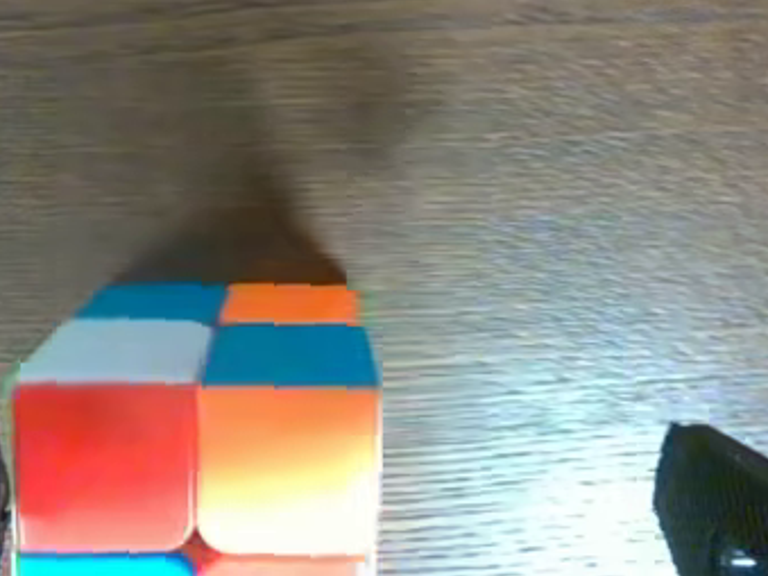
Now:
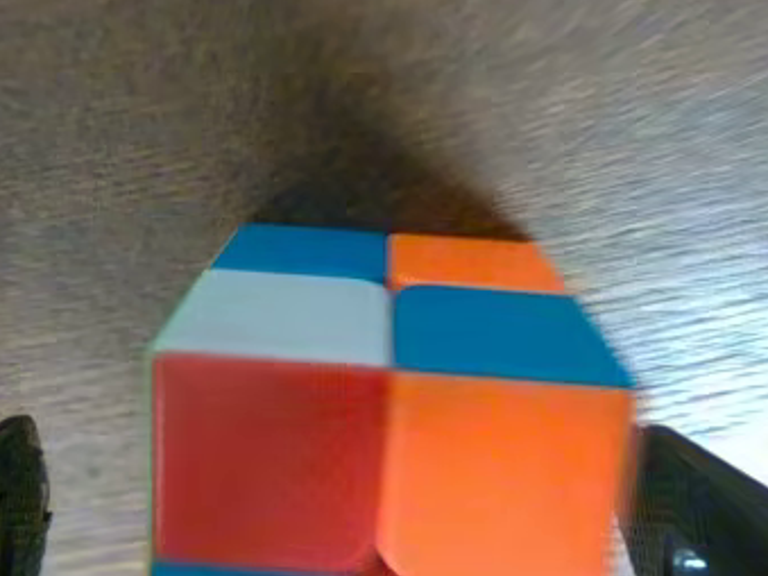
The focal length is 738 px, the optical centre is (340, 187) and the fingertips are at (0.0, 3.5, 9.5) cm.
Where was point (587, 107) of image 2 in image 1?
[426, 180]
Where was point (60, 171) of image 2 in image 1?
[5, 185]
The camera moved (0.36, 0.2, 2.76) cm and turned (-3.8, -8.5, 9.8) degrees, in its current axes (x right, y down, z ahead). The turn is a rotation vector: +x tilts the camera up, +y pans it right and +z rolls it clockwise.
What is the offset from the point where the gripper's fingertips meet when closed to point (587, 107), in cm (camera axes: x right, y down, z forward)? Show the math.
In image 1: (426, 180)
Lens distortion: too large to triangulate
Depth by eye ≈ 11.6 cm
Right of the camera = (x − centre x) × depth ÷ focal length = (587 − 340) × 11.6 ÷ 738 = 3.9 cm
Down from the camera = (y − centre y) × depth ÷ focal length = (107 − 187) × 11.6 ÷ 738 = -1.3 cm
Offset = (right, down, depth) − fingertips = (3.9, -1.3, 11.6) − (0.0, 3.5, 9.5) = (3.9, -4.8, 2.1) cm
Between the fingers? no
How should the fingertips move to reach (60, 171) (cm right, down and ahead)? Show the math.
In image 1: (5, 185)
Lens distortion: small
With the camera's turn undone = (5, 185) rotated by (3.8, 8.5, -9.8) degrees = (129, 183)
Shift in x = 129 − 60 = 69 px
Pixels from centre = 129 − 340 = -211 px
Depth = (focal length × move right − pixels from centre × move ahead) ÷ shift = (738 × 0.36 − (-211) × 2.76) ÷ 69 = (265.68 − (-582.36)) ÷ 69 = 848.04 ÷ 69 = 12.3 cm
Right of the camera = (x − centre x) × depth ÷ focal length = (60 − 340) × 12.3 ÷ 738 = -4.7 cm
Down from the camera = (y − centre y) × depth ÷ focal length = (171 − 187) × 12.3 ÷ 738 = -0.3 cm
Offset = (right, down, depth) − fingertips = (-4.7, -0.3, 12.3) − (0.0, 3.5, 9.5) = (-4.7, -3.8, 2.8) cm
Between the fingers? no
